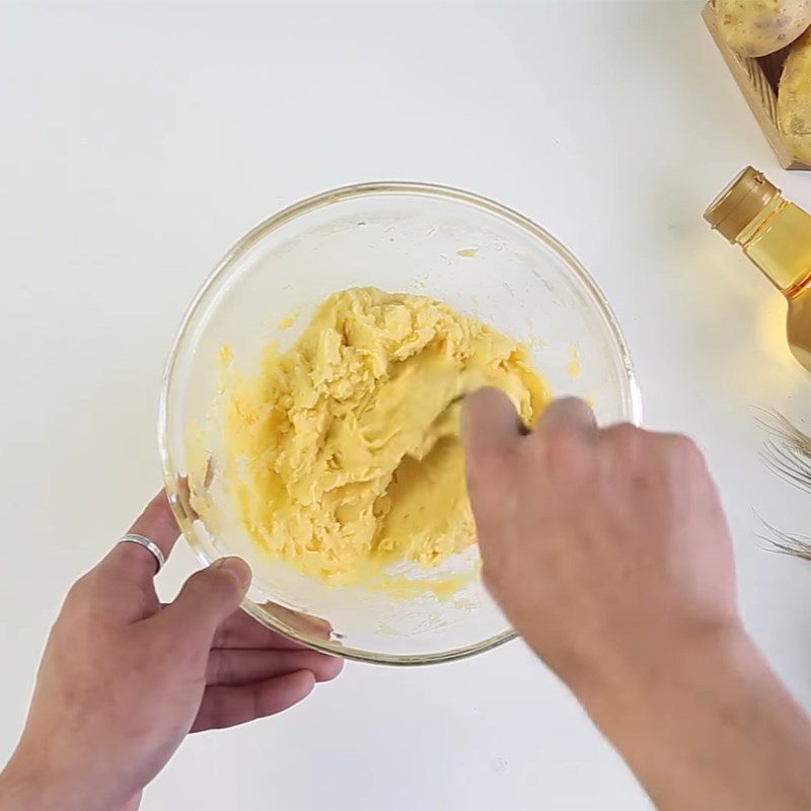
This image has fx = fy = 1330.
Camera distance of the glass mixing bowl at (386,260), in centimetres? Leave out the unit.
64.5
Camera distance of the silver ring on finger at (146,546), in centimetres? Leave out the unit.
58.4
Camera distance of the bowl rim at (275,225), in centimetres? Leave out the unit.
60.8
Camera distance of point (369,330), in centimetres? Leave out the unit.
60.7
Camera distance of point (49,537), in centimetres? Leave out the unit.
65.4
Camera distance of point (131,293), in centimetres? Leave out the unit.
66.8
